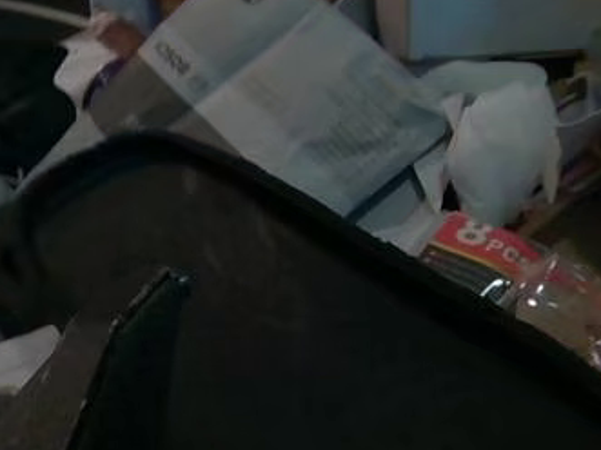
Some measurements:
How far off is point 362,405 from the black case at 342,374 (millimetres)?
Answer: 11 mm
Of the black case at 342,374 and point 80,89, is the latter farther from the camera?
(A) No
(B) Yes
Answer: B
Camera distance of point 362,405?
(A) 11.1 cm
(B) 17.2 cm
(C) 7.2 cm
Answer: B
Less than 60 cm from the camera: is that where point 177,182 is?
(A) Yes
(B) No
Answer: A
